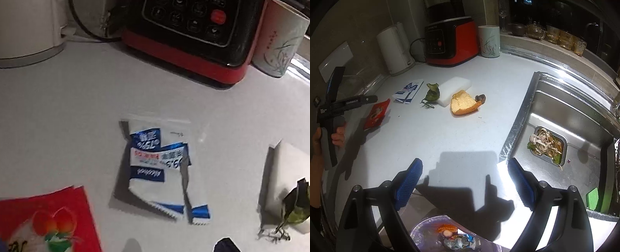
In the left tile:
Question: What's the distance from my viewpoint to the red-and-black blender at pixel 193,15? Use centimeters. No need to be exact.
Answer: The depth is 32 cm.

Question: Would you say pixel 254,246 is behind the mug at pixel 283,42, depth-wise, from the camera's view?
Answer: no

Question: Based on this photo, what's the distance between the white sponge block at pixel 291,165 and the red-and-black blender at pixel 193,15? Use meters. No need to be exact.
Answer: 0.22 m or so.

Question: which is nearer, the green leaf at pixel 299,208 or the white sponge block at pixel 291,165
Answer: The green leaf is closest.

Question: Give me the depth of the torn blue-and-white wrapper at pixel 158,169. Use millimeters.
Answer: It's about 216 mm away.

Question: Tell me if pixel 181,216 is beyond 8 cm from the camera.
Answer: yes

